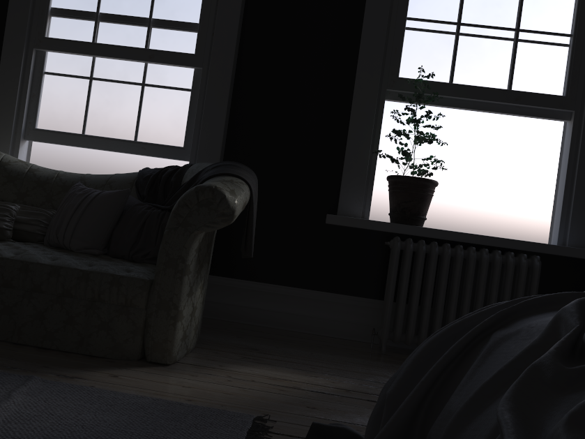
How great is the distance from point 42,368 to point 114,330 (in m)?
0.44

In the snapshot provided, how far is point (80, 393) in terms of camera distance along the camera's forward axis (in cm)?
245

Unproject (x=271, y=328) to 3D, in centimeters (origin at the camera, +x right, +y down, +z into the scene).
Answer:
(-16, 83, 470)

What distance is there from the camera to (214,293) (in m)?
4.77

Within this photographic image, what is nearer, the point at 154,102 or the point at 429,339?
the point at 429,339

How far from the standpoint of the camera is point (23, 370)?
2.69 metres

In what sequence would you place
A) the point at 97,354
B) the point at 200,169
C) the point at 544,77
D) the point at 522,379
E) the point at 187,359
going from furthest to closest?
the point at 544,77
the point at 200,169
the point at 187,359
the point at 97,354
the point at 522,379

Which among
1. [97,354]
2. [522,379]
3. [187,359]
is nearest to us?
[522,379]

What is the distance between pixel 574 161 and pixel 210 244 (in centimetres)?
278

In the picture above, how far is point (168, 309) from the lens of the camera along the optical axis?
3116 mm

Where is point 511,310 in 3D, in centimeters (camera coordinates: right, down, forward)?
(70, 29, 200)

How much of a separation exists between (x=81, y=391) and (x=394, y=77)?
3.22 m

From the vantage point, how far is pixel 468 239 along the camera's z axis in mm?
4396

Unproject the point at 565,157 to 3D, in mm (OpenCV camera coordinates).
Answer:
(2008, -456, 4608)

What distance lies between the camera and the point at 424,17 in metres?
4.66

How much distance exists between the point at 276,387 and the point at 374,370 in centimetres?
90

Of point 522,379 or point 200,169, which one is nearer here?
point 522,379

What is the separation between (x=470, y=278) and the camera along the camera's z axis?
4.30m

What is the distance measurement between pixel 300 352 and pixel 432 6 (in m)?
2.73

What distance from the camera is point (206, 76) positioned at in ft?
15.5

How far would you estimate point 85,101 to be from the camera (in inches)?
191

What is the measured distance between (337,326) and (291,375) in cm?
144

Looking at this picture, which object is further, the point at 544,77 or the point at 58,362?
the point at 544,77
